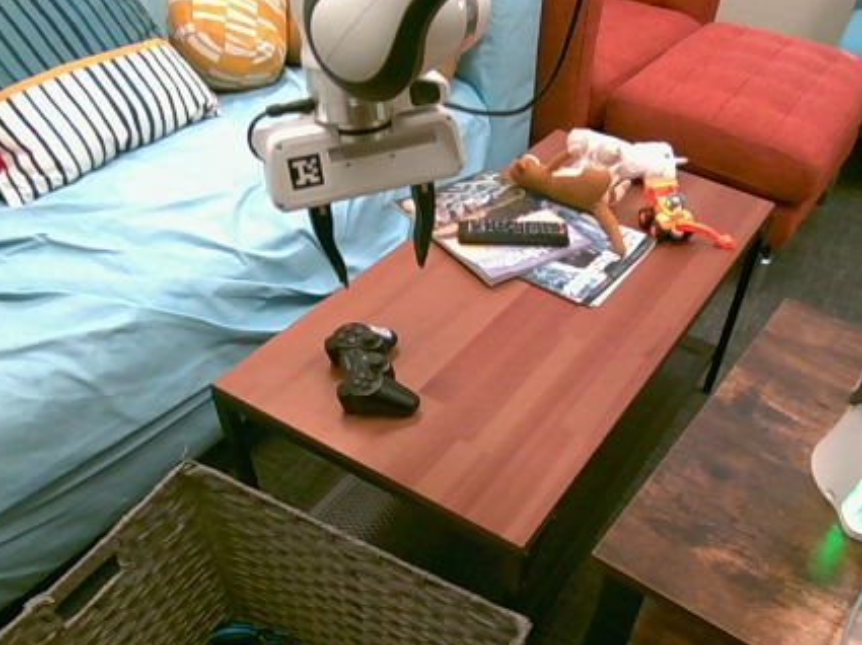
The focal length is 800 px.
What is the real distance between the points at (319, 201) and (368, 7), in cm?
24.6
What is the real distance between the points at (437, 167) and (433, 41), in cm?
20.9
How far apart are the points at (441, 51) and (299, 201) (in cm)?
22.3
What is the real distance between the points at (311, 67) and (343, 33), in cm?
14.7
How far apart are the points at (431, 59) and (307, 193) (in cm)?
21.2
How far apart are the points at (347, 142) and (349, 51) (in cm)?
18.4
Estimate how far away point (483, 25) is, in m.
0.680
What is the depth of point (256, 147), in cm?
74.1
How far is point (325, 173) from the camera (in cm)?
76.8
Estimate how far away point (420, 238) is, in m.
0.862
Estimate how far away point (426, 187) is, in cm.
83.0
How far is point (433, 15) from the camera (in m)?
0.568
